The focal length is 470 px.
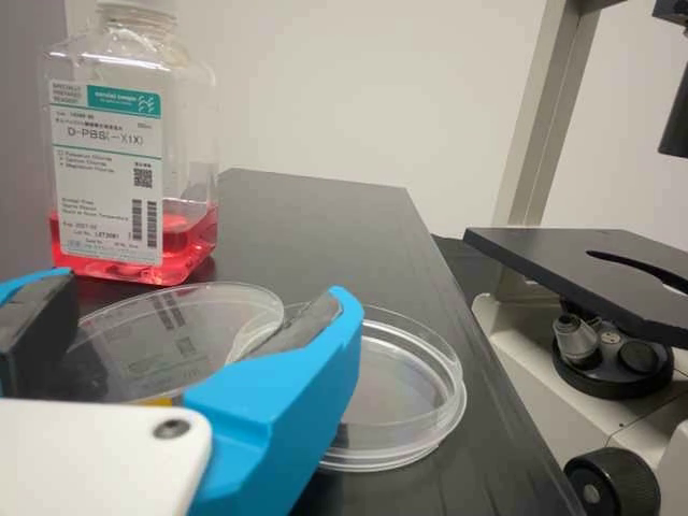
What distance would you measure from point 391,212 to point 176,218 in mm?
301

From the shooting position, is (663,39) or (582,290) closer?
(582,290)

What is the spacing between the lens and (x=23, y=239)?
27.5 centimetres

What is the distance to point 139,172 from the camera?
0.252 meters

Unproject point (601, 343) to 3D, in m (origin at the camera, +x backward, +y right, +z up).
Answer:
(-0.343, 0.186, -0.063)

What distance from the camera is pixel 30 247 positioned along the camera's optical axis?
0.281 meters

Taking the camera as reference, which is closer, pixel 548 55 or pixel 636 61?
pixel 548 55

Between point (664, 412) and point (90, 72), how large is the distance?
1.311 ft

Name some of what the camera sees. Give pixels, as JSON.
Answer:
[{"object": "lid", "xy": [171, 333]}]

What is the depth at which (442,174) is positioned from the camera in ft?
3.975

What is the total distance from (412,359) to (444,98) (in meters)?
1.052

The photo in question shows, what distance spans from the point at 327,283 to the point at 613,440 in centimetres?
20.9

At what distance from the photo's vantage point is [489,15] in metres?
1.086

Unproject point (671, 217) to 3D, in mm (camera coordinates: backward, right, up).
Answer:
(-1135, 783, 94)

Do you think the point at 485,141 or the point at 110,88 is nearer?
the point at 110,88

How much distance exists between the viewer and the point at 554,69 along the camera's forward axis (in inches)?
16.00

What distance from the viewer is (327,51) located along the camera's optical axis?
1.137 meters

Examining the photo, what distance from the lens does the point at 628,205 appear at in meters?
1.140
